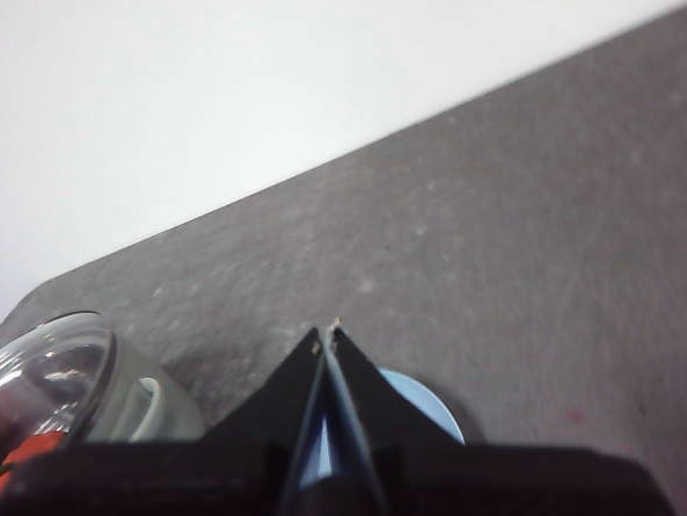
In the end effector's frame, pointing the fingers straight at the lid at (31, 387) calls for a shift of 27 cm to the left and 22 cm down.
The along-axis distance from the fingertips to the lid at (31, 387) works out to 28 cm.
